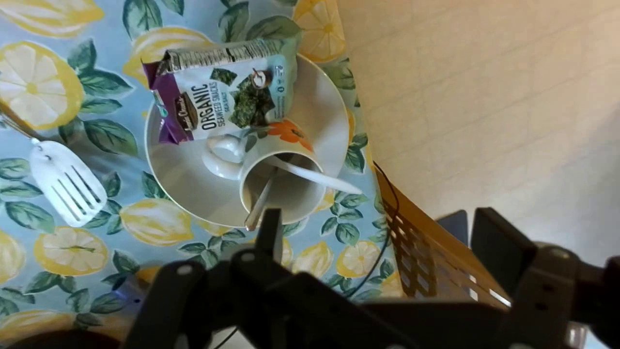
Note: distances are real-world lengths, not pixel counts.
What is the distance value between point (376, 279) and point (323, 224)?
0.556ft

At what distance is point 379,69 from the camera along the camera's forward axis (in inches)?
48.57

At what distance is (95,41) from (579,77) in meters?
1.756

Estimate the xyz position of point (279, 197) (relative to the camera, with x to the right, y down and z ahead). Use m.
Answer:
(-0.034, 0.021, 0.369)

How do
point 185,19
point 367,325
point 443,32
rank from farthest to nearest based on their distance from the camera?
point 443,32 → point 185,19 → point 367,325

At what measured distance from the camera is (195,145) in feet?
1.298

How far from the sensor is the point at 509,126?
1.511 m

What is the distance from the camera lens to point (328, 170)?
1.391 ft

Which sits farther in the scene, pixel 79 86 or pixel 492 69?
pixel 492 69

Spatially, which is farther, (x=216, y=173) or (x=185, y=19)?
(x=216, y=173)

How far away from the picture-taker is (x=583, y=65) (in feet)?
4.732

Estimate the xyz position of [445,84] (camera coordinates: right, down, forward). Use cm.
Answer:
(49.6, -34.8, 132.7)

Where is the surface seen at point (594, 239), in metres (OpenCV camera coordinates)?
(1.693, 0.374, 2.137)

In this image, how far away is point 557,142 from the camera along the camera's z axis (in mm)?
1636

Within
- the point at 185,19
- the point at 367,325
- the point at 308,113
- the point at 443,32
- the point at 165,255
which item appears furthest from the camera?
the point at 443,32

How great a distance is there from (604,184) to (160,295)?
2.393 meters

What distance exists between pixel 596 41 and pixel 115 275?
178.5cm

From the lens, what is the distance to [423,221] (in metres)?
0.641

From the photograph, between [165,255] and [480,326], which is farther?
[165,255]

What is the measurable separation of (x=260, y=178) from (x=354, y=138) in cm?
14.5

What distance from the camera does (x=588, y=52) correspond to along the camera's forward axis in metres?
1.414

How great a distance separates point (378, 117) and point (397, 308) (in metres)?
1.281

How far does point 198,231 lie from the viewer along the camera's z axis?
46.1cm
